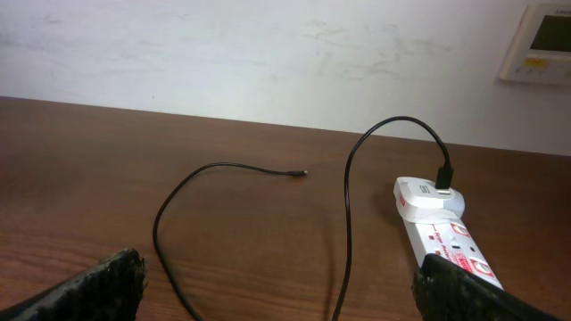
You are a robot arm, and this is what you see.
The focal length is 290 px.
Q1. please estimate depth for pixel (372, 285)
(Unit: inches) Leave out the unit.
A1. 11.4

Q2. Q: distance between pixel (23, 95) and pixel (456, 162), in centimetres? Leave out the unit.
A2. 93.8

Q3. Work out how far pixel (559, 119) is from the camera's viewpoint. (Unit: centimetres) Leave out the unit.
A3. 55.3

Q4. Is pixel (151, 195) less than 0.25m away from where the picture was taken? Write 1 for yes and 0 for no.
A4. 0

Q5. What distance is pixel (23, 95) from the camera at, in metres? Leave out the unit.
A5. 0.658

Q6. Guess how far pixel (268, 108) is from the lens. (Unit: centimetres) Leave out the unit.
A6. 61.1

